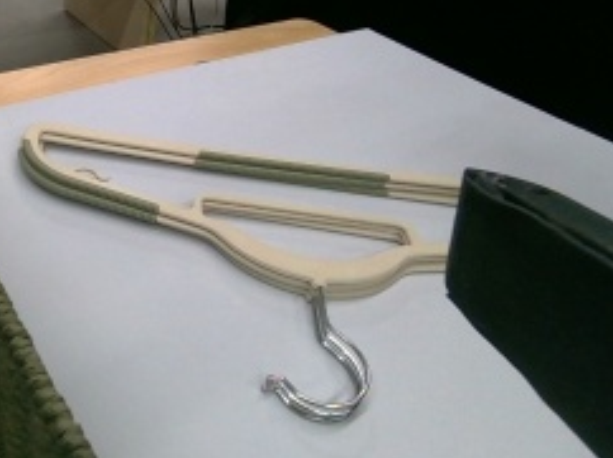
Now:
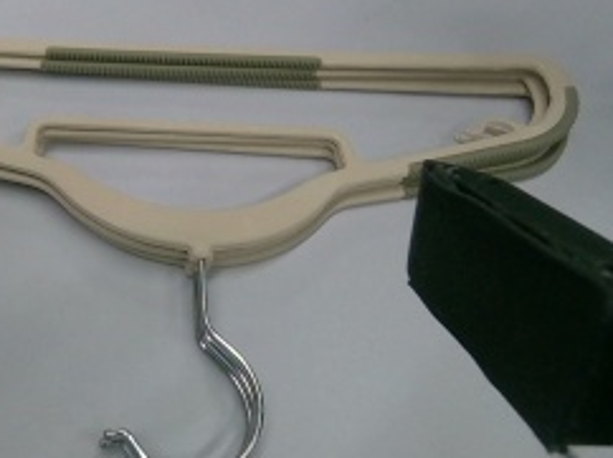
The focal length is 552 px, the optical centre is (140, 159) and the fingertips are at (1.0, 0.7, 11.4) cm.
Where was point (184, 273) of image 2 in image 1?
[305, 299]
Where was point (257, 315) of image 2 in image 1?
[356, 330]
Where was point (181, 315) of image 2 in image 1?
[305, 323]
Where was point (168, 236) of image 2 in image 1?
[297, 270]
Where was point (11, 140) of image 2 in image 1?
[185, 205]
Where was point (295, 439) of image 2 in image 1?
[390, 401]
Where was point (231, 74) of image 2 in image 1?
[326, 180]
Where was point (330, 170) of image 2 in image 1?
[400, 246]
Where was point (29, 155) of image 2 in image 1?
[198, 215]
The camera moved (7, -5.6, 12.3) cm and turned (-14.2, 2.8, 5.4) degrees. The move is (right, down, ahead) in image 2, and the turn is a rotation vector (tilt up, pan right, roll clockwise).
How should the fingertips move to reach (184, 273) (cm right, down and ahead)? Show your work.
In image 1: (305, 299)
Lens distortion: small
With the camera's turn undone = (305, 299) rotated by (14.2, -2.8, -5.4) degrees = (277, 144)
Disparity in y = 144 - 273 = -129 px
Pixels from centre = 144 - 159 = -15 px
Depth = (focal length · move down - pixels from centre · move ahead) / disparity = (552 · (-5.6) - (-15) · 12.3) / (-129) = (-3091.2 - (-184.5)) / (-129) = -2906.7 / (-129) = 22.5 cm
Right of the camera = (x - centre x) · depth / focal length = (184 - 140) · 22.5 / 552 = 1.8 cm
Down from the camera = (y - centre y) · depth / focal length = (273 - 159) · 22.5 / 552 = 4.6 cm
From the fingertips = (right, down, depth) - fingertips = (1.8, 4.6, 22.5) - (1.0, 0.7, 11.4) = (0.8, 3.9, 11.1) cm
Between the fingers? no
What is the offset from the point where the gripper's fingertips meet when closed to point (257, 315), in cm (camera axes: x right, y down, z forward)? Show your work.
In image 1: (356, 330)
Lens distortion: small
With the camera's turn undone = (356, 330) rotated by (14.2, -2.8, -5.4) degrees = (326, 168)
Disparity in y = 168 - 315 = -147 px
Pixels from centre = 168 - 159 = 9 px
Depth = (focal length · move down - pixels from centre · move ahead) / disparity = (552 · (-5.6) - 9 · 12.3) / (-147) = (-3091.2 - 110.7) / (-147) = -3201.9 / (-147) = 21.8 cm
Right of the camera = (x - centre x) · depth / focal length = (257 - 140) · 21.8 / 552 = 4.6 cm
Down from the camera = (y - centre y) · depth / focal length = (315 - 159) · 21.8 / 552 = 6.2 cm
From the fingertips = (right, down, depth) - fingertips = (4.6, 6.2, 21.8) - (1.0, 0.7, 11.4) = (3.6, 5.5, 10.4) cm
Between the fingers? no
